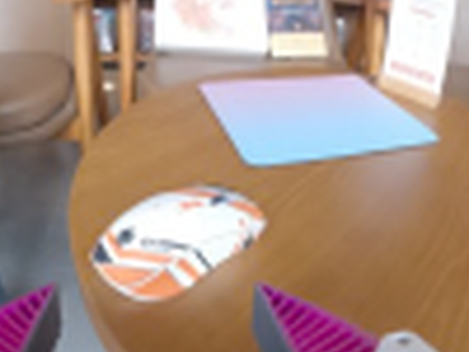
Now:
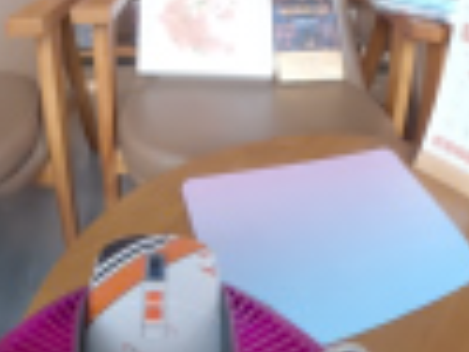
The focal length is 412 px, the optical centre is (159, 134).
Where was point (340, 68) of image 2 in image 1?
[322, 46]
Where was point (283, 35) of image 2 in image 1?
[275, 20]
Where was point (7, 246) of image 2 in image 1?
[26, 212]
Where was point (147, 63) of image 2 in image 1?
[161, 39]
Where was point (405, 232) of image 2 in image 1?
[369, 114]
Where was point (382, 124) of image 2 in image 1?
hidden
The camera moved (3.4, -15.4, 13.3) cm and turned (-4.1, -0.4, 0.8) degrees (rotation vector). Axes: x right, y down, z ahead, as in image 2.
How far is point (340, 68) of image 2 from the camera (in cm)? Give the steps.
In image 1: (322, 46)
Lens distortion: too large to triangulate
Depth by eye ≈ 81.6 cm
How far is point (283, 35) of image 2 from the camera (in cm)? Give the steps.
In image 1: (275, 20)
Lens distortion: too large to triangulate
Depth by eye ≈ 83.2 cm
